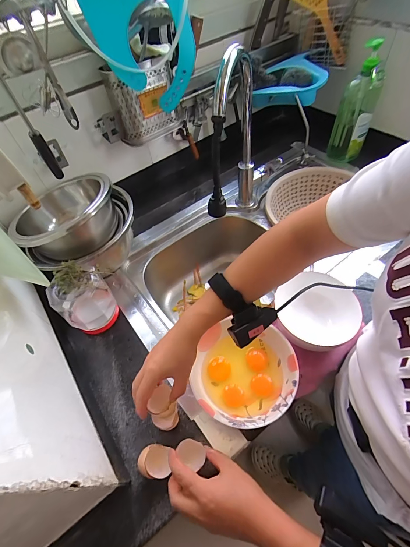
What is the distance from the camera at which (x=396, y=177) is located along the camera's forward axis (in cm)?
25.4

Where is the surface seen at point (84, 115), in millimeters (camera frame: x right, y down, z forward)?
(-300, -391, 680)

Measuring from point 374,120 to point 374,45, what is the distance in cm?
19.5

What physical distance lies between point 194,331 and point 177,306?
449 mm

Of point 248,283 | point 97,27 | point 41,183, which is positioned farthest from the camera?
point 41,183

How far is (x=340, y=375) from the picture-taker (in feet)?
1.578

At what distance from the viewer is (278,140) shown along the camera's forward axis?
1182 mm

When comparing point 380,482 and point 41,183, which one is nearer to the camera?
point 380,482

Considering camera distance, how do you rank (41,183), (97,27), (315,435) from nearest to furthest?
1. (97,27)
2. (41,183)
3. (315,435)

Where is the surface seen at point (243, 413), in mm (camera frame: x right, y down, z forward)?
(62, 227, 448)

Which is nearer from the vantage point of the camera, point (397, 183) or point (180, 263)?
point (397, 183)

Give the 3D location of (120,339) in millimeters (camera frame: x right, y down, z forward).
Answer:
(-176, 137, 577)

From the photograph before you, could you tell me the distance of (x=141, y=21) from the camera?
1.857 ft

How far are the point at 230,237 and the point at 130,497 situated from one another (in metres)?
0.652

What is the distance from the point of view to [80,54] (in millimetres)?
620

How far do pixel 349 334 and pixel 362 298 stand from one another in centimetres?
13.5

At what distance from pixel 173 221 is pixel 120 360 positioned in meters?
0.413

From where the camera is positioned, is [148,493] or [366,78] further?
[366,78]

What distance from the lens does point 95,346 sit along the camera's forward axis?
22.77 inches

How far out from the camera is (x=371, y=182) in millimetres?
275

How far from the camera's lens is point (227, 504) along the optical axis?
0.326 meters

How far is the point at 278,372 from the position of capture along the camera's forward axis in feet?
1.587

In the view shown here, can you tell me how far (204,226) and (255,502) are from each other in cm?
63.0
